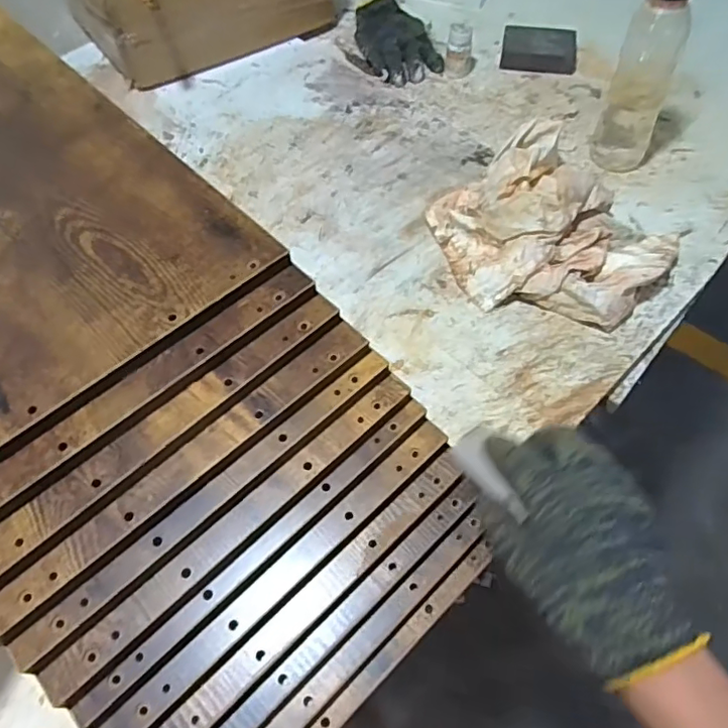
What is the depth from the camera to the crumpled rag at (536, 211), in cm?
57.0
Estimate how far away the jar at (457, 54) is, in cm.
74.2
